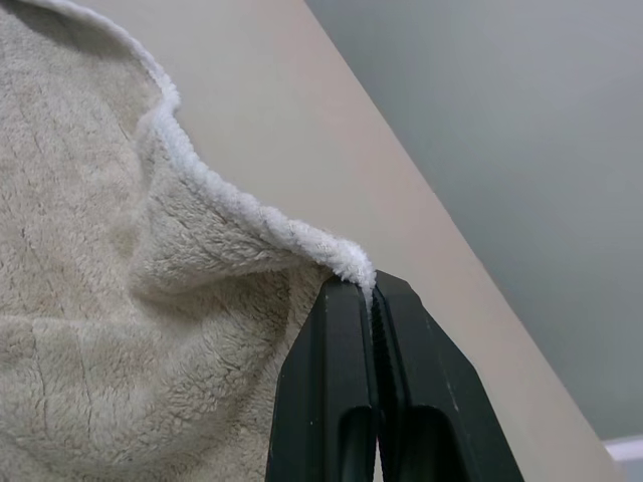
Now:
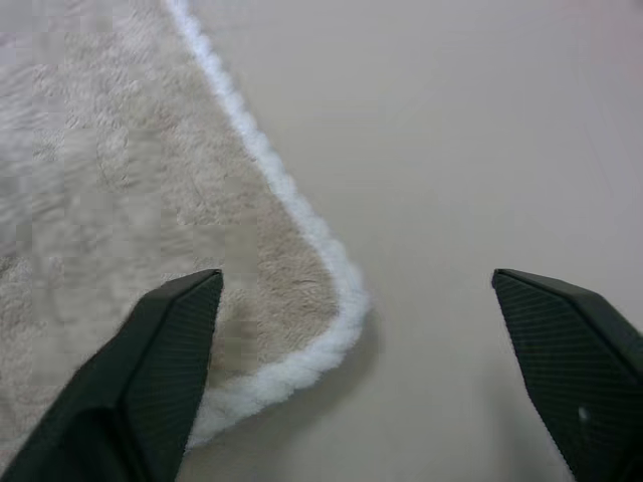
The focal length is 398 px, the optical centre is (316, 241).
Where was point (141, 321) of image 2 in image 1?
on the gripper
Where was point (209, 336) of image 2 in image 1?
on the gripper
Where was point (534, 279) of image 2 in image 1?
on the gripper
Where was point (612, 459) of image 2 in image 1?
on the gripper
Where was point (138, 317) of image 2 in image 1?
on the gripper
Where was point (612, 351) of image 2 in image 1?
on the gripper
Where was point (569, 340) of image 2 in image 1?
on the gripper
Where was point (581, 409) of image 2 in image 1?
on the gripper
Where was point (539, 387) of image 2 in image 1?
on the gripper
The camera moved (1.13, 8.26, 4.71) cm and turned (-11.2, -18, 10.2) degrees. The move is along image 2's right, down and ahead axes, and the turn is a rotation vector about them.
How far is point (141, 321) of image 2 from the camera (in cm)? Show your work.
Match in image 1: it moves with the camera, so can't triangulate
Estimated depth ≈ 6.8 cm
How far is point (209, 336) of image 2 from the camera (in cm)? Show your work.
Match in image 1: it moves with the camera, so can't triangulate
Estimated depth ≈ 9.0 cm
